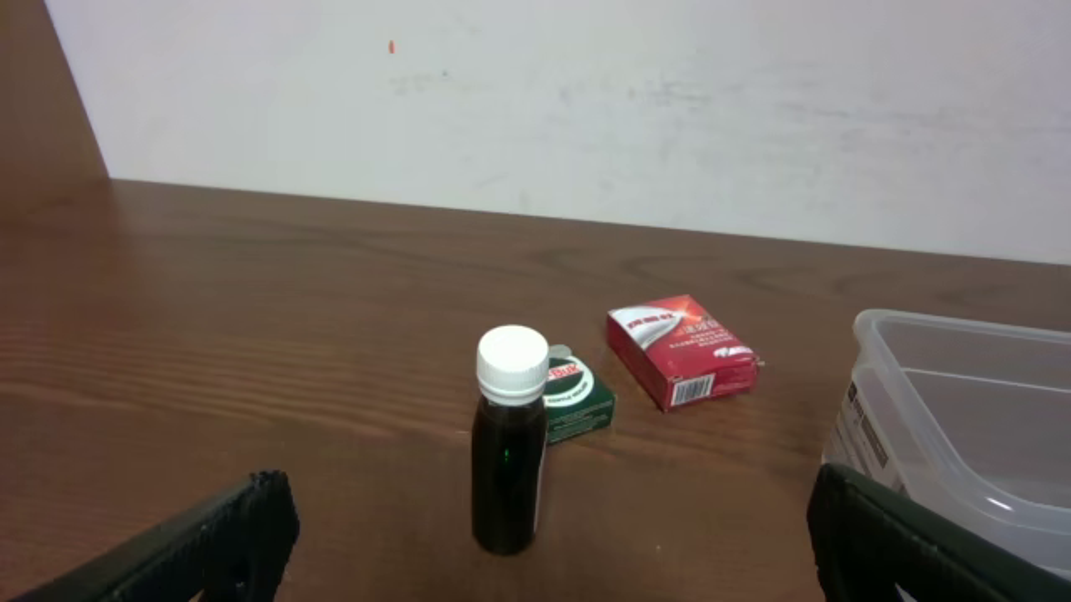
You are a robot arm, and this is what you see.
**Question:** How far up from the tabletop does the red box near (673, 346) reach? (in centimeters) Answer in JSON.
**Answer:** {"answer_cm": 3.6}

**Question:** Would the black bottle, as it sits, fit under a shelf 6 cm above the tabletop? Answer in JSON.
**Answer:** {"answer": false}

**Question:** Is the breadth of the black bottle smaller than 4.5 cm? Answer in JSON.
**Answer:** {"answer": true}

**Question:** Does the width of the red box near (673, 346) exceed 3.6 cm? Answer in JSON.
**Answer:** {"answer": true}

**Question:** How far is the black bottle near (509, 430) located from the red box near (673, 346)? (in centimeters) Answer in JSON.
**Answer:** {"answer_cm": 17.6}

